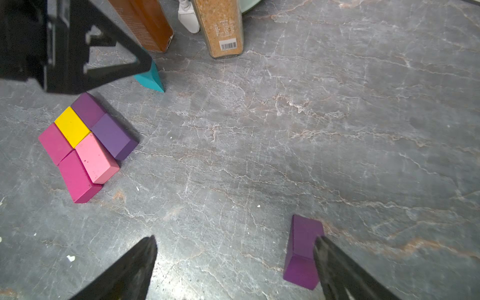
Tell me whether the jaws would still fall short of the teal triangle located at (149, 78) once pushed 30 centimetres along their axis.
No.
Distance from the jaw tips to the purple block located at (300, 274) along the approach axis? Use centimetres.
Approximately 2.6 centimetres.
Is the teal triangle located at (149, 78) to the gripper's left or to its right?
Left.
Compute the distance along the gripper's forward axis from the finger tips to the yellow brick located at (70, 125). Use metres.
Approximately 0.160 metres.
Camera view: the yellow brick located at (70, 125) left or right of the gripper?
Left.
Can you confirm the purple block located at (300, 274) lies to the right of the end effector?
Yes.
